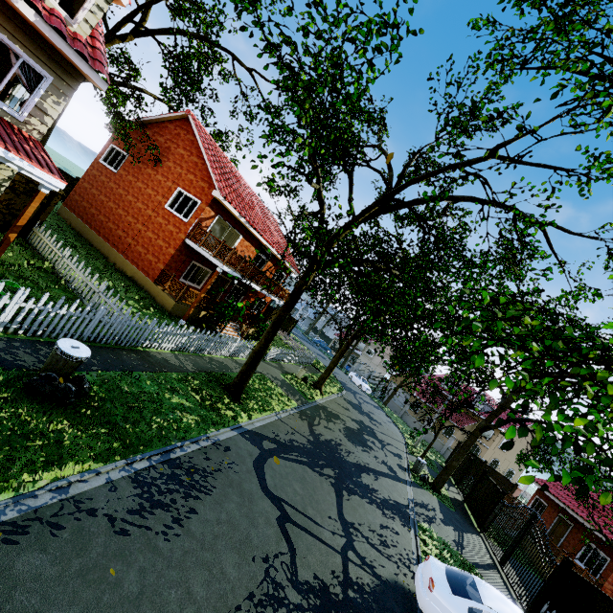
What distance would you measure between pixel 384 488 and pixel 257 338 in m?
12.7

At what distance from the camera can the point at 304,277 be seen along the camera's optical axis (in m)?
11.9

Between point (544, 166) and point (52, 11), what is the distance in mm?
12564

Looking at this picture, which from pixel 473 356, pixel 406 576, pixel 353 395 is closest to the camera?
pixel 473 356

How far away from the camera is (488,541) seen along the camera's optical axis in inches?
612

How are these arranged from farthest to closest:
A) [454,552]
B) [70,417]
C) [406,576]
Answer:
[454,552] > [406,576] > [70,417]

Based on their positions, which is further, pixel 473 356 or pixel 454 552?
pixel 454 552

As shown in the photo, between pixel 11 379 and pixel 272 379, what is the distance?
12776 mm

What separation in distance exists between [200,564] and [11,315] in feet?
21.9

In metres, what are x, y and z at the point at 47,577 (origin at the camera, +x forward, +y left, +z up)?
(3.82, 3.23, -3.38)

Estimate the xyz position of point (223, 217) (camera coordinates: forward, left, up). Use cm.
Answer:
(1809, 489, 523)

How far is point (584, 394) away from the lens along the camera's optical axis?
4246 millimetres

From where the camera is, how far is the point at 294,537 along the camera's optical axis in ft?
23.8

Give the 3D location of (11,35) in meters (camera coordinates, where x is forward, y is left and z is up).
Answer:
(7.06, 6.80, 6.23)

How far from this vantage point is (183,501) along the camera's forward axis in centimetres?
618

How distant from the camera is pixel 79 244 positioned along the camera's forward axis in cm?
1689

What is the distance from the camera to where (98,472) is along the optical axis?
5516mm

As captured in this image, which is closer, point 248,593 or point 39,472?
point 39,472

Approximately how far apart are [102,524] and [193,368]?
296 inches

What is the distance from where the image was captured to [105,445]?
608 cm

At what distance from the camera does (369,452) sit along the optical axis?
17469mm

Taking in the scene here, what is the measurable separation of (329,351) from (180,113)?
48242mm
